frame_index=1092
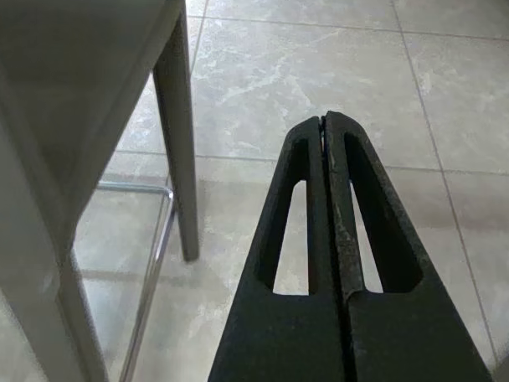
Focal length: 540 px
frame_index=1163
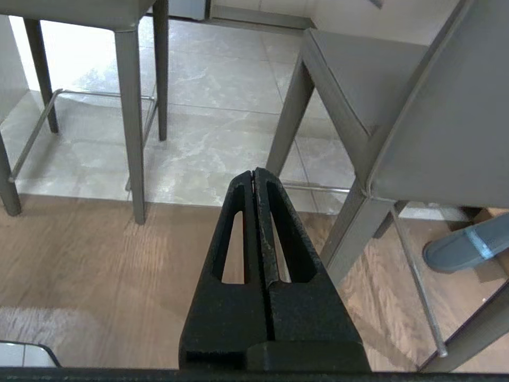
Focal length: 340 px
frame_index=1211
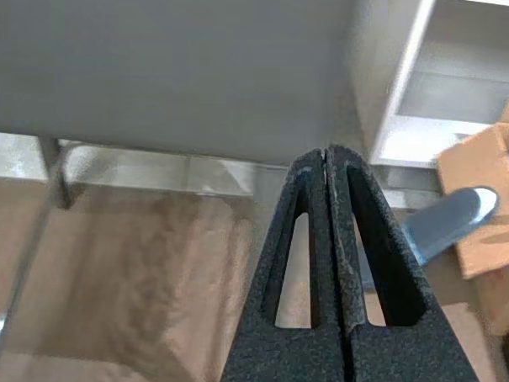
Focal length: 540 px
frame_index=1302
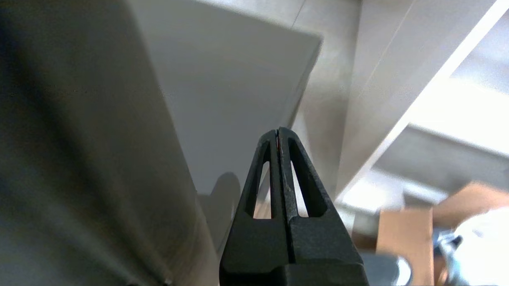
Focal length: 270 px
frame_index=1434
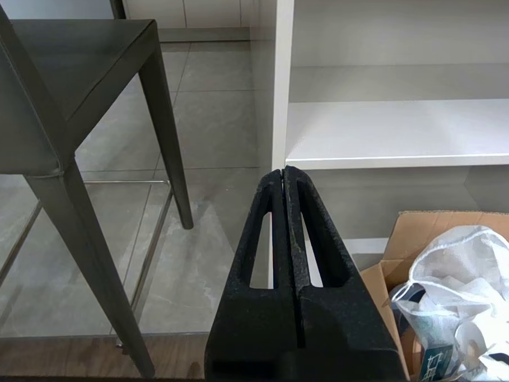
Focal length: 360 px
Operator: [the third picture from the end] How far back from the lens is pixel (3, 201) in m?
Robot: 1.04
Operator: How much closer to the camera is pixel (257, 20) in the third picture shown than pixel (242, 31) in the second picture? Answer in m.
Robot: 2.04
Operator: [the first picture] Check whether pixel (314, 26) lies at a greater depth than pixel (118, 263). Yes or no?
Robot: yes
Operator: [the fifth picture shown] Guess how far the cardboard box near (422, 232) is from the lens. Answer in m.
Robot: 0.62
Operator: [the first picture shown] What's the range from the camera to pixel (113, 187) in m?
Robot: 1.15
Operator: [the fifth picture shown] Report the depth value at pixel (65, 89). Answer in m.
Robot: 0.45
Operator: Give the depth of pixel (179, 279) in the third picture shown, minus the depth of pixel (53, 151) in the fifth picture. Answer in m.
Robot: 0.57
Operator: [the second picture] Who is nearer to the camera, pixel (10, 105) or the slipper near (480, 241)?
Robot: slipper near (480, 241)
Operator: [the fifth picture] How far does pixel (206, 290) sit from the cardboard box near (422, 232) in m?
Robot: 0.53
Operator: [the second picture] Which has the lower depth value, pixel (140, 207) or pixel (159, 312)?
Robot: pixel (159, 312)
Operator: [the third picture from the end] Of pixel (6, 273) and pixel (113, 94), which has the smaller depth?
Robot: pixel (113, 94)
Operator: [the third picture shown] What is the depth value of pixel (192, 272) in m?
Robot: 0.96
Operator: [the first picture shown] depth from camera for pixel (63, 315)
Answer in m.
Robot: 0.38
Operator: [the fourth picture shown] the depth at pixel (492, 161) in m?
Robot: 0.88
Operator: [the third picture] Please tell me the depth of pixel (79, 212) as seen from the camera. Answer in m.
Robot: 1.04
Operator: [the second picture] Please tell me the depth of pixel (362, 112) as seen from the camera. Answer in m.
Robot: 0.45
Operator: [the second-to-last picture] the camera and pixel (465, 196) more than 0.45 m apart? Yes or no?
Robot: yes
